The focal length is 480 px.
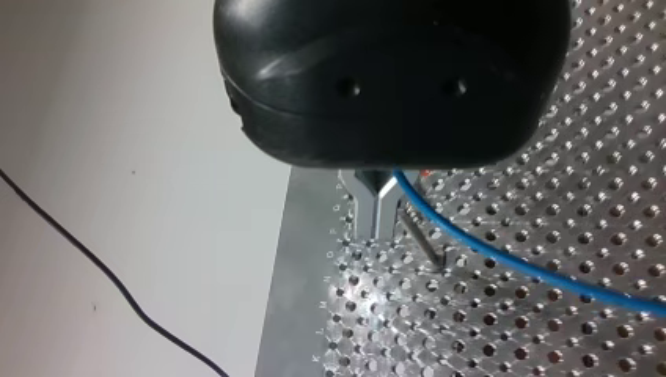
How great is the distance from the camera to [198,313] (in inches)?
16.80

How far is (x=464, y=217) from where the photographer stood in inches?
14.13

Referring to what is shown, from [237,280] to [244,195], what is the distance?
0.079 meters

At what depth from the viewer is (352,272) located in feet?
1.232

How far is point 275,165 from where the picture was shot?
17.51 inches

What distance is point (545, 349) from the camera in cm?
31.1

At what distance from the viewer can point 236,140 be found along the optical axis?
1.553 ft

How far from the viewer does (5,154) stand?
589 mm

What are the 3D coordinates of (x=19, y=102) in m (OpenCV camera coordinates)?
(-0.412, -0.125, 0.621)

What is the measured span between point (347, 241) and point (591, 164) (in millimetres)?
187

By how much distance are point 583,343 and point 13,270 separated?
1.812 ft

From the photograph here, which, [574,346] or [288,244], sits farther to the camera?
[288,244]

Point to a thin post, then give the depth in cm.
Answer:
(421, 241), 31.3 cm

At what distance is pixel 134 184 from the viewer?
0.508 meters

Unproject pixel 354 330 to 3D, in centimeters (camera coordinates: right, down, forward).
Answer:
(1.3, 9.9, 35.8)

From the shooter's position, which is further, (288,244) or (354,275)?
(288,244)

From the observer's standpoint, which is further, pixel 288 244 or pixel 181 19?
pixel 181 19

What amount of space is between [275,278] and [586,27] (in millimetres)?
321
